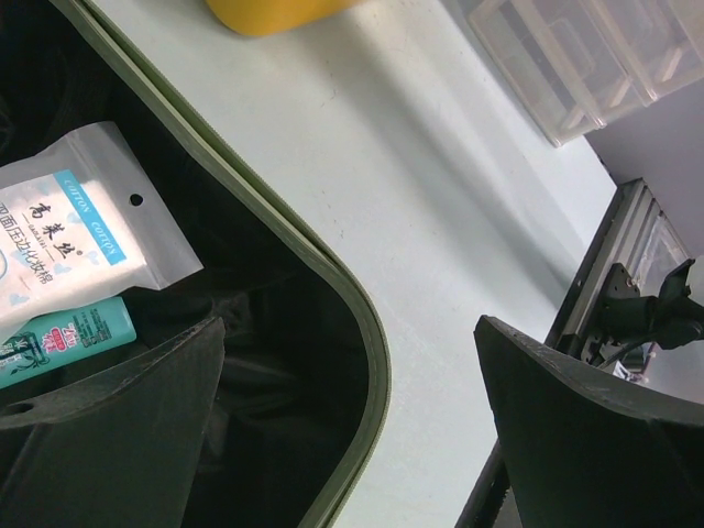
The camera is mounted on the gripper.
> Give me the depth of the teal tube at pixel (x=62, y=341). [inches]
Around 10.4 in
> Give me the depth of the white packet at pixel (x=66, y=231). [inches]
Around 9.6 in
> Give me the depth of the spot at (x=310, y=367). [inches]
Around 13.0 in
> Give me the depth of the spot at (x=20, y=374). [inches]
Around 10.0 in
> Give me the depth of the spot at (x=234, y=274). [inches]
Around 12.1 in
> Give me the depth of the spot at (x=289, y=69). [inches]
Around 16.8 in
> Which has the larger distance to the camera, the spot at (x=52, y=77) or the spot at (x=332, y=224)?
The spot at (x=332, y=224)
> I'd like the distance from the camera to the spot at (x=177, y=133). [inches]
Around 9.9 in
